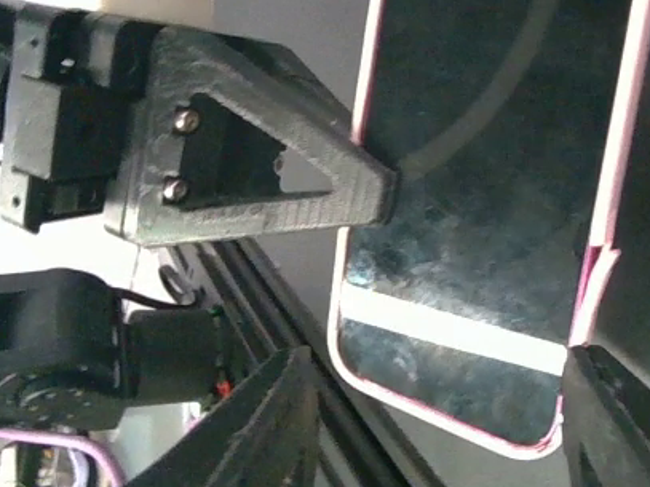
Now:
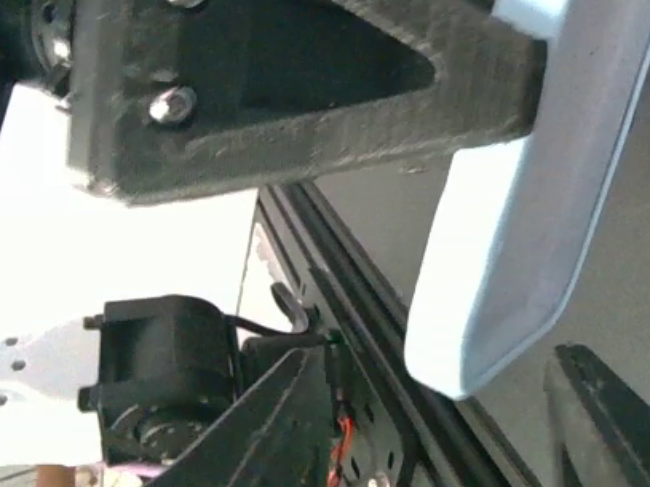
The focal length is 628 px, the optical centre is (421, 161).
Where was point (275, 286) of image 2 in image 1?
[162, 268]
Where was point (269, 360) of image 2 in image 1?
[152, 328]
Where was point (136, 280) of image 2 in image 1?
[20, 274]
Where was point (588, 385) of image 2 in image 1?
on the gripper
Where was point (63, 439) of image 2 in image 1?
out of view
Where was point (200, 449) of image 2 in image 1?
on the gripper
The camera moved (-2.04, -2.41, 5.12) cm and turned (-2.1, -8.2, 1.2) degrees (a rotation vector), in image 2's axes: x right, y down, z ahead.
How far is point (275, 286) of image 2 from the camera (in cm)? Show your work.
Same point in image 1: (162, 268)
Lens distortion: small
Corrected for the turn = (162, 268) rotated by (2.1, 8.2, -1.2) degrees = (265, 244)
Parallax in y = 244 − 286 = -42 px
Pixels from centre = 244 − 161 = 83 px
Depth = (focal length × move down − pixels from centre × move ahead) ÷ parallax = (628 × (-2.41) − 83 × 5.12) ÷ (-42) = (-1513.48 − 424.96) ÷ (-42) = -1938.44 ÷ (-42) = 46.2 cm
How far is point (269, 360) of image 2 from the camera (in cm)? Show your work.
Same point in image 1: (152, 328)
Lens distortion: small
Corrected for the turn = (152, 328) rotated by (2.1, 8.2, -1.2) degrees = (258, 301)
Parallax in y = 301 − 360 = -59 px
Pixels from centre = 301 − 161 = 140 px
Depth = (focal length × move down − pixels from centre × move ahead) ÷ parallax = (628 × (-2.41) − 140 × 5.12) ÷ (-59) = (-1513.48 − 716.8) ÷ (-59) = -2230.28 ÷ (-59) = 37.8 cm
